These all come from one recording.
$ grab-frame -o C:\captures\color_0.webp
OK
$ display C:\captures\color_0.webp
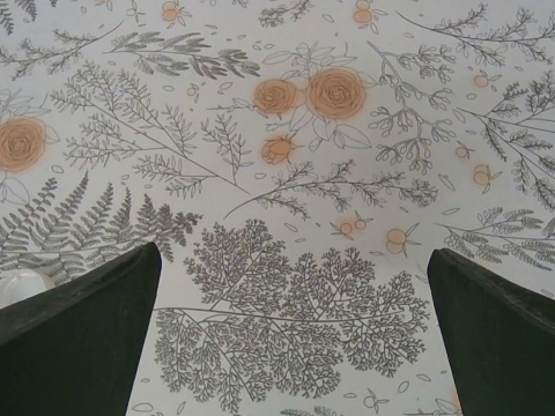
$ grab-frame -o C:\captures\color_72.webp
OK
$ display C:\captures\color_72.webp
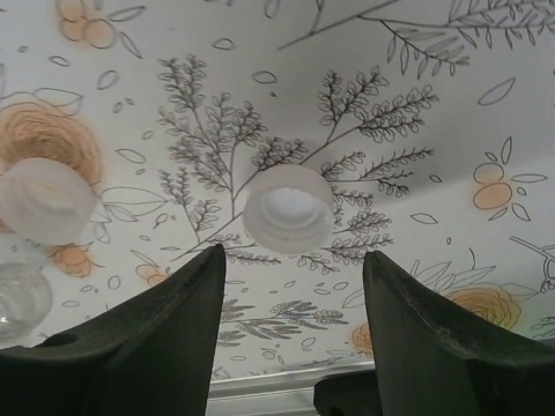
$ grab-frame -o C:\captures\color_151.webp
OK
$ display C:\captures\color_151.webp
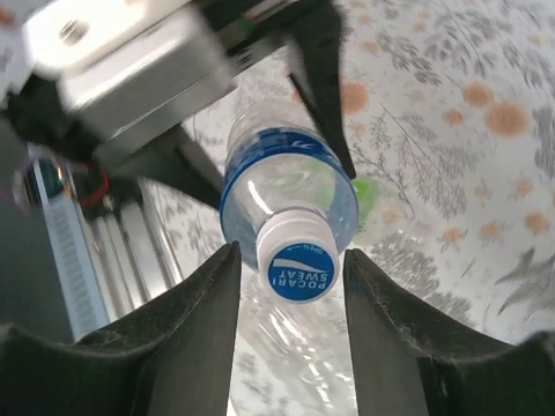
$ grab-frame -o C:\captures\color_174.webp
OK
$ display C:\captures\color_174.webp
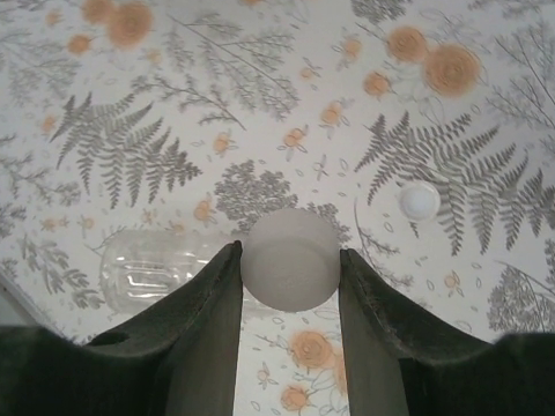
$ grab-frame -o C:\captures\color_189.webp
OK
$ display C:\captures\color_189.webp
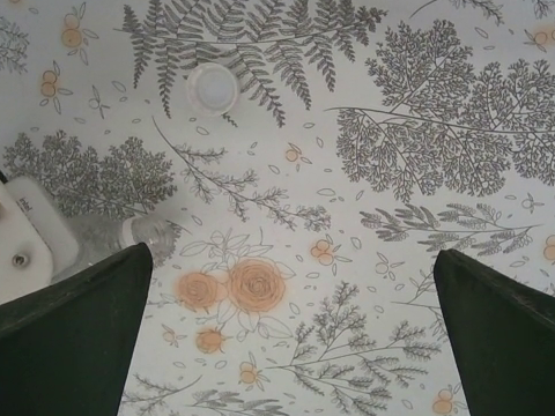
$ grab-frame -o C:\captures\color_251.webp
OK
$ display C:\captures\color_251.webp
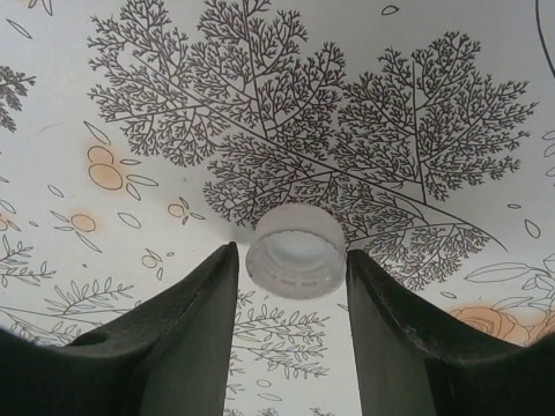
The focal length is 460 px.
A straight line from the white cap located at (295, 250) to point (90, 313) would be 0.10 meters long.
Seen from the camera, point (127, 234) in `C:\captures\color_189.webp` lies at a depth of 0.30 meters.
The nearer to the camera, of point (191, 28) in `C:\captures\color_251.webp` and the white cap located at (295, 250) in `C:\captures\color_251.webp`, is point (191, 28) in `C:\captures\color_251.webp`.
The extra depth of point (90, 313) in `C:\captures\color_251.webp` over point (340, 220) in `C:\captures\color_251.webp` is 0.05 meters.
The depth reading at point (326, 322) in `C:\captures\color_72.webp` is 0.21 meters.
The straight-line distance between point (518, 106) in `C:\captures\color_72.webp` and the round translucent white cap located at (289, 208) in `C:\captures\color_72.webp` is 0.08 meters.
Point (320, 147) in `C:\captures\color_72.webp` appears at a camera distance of 0.15 meters.
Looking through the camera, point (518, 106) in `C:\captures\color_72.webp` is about 0.13 meters away.
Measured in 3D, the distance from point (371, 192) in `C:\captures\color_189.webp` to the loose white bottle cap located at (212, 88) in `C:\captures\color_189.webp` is 0.12 meters.
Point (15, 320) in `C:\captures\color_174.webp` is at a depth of 0.43 meters.
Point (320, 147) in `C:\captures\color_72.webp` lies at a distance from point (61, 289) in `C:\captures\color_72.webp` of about 0.14 meters.
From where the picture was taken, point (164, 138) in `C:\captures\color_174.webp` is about 0.40 meters away.
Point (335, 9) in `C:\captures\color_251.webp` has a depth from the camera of 0.11 meters.
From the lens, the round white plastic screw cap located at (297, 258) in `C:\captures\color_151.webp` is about 0.16 meters away.
